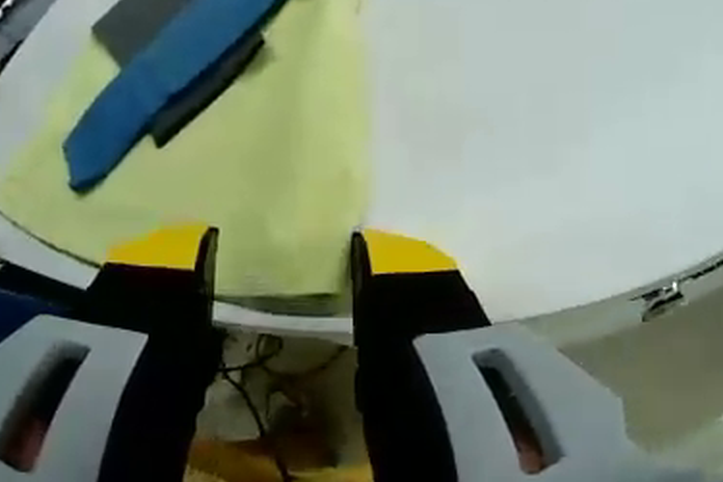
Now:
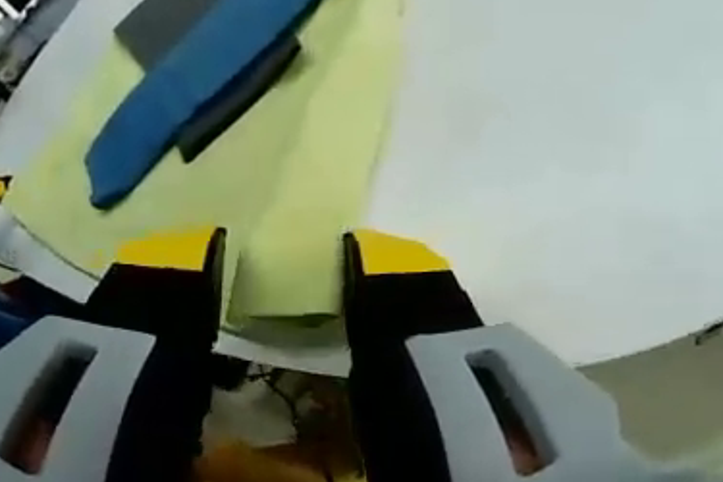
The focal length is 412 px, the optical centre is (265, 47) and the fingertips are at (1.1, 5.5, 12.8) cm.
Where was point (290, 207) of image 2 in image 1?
[262, 194]
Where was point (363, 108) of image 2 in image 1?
[322, 103]
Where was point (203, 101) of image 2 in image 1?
[175, 92]
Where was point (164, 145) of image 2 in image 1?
[138, 133]
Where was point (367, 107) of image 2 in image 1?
[326, 101]
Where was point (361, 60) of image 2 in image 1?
[323, 57]
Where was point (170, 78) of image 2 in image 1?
[145, 71]
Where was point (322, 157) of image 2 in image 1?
[290, 146]
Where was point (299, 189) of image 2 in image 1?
[269, 177]
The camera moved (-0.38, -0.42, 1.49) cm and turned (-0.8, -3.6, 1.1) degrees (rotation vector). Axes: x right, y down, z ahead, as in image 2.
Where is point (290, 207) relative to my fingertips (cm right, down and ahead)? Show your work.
Same point in image 1: (262, 194)
Lens distortion: too large to triangulate
Depth by eye ≈ 13.5 cm
Right of the camera ≈ 0.9 cm
Down from the camera ≈ 5.5 cm
Offset = (right, down, depth) - fingertips = (0.9, 5.5, 13.5) - (1.1, 5.5, 12.8) = (-0.2, 0.0, 0.7) cm
Between the fingers? maybe
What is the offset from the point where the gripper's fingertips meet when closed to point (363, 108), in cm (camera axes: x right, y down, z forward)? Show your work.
Same point in image 1: (322, 103)
Lens distortion: too large to triangulate
Depth by eye ≈ 15.9 cm
Right of the camera = (x - centre x) · depth / focal length = (363 - 265) · 15.9 / 412 = 3.8 cm
Down from the camera = (y - centre y) · depth / focal length = (108 - 47) · 15.9 / 412 = 2.4 cm
Offset = (right, down, depth) - fingertips = (3.8, 2.4, 15.9) - (1.1, 5.5, 12.8) = (2.7, -3.1, 3.1) cm
Between the fingers? no
